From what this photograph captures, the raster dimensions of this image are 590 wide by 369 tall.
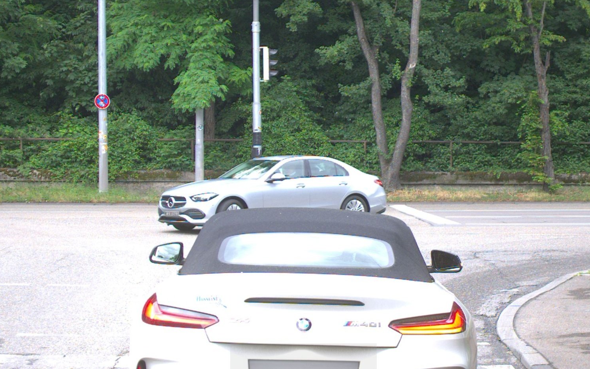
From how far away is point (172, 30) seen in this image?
39493 millimetres

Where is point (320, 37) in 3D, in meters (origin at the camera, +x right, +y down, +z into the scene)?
(0.87, -4.86, 45.08)

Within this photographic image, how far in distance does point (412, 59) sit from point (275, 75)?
4.36 m

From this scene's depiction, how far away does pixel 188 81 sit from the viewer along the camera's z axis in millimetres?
38803

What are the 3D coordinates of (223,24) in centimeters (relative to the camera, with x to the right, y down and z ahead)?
(-207, -459, 3913)

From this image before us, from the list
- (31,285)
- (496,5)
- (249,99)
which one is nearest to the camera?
(31,285)

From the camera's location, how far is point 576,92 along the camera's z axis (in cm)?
3949

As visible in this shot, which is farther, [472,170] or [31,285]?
[472,170]

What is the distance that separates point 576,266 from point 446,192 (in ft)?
64.5

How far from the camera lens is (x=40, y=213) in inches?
1266

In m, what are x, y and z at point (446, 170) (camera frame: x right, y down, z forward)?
(4.43, -0.40, 39.60)

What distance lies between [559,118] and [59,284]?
979 inches

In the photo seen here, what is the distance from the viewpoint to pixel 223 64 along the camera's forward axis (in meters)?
38.6

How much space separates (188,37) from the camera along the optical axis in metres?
39.2

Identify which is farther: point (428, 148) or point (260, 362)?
point (428, 148)

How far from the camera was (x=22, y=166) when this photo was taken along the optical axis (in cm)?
3951

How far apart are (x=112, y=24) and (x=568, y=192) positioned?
14.8 metres

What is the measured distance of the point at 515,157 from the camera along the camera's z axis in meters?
39.8

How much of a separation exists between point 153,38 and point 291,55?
5.28 meters

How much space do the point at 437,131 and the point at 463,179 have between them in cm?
167

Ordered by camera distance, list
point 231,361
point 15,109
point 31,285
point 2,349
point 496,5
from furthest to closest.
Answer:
point 15,109 → point 496,5 → point 31,285 → point 2,349 → point 231,361

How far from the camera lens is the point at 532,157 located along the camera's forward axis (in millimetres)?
39892

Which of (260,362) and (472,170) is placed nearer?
(260,362)
